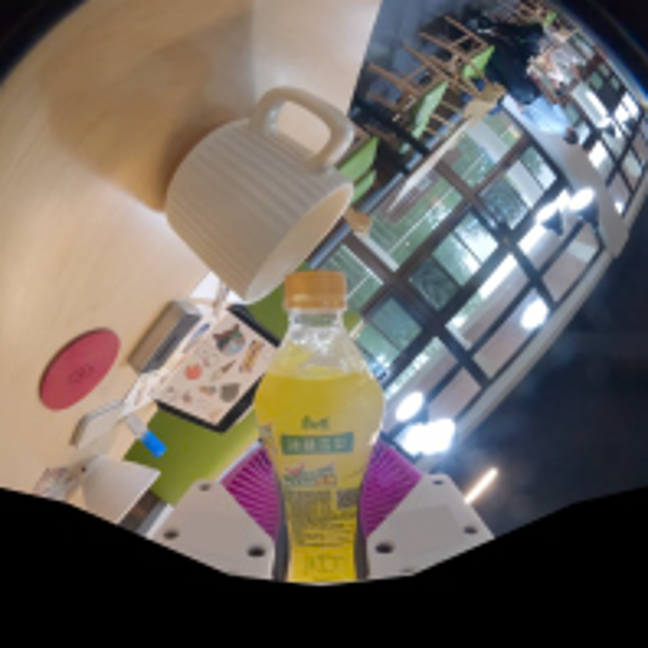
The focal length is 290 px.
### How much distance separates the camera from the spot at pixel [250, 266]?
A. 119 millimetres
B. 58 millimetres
A

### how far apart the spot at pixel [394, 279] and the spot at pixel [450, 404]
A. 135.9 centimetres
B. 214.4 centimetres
A

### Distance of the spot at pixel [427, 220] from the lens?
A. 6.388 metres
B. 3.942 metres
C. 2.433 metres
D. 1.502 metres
C

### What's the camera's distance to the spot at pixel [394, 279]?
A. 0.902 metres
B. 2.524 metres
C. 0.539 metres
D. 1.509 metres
B

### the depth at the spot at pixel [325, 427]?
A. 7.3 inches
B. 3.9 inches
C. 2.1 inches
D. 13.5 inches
B

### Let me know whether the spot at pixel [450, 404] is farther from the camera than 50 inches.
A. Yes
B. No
A

